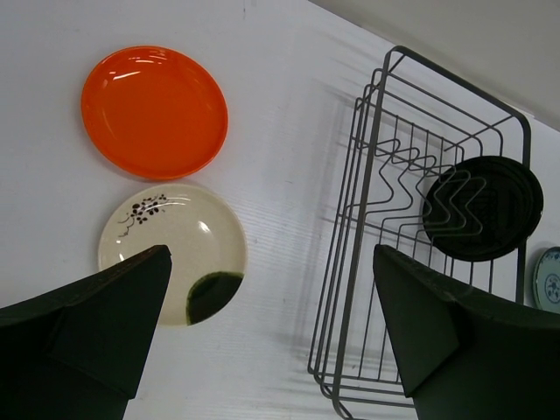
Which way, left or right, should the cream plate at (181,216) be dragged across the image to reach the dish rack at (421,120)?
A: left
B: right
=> B
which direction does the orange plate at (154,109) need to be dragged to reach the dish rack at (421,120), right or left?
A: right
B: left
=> A
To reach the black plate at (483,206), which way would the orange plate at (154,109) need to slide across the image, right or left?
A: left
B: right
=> B
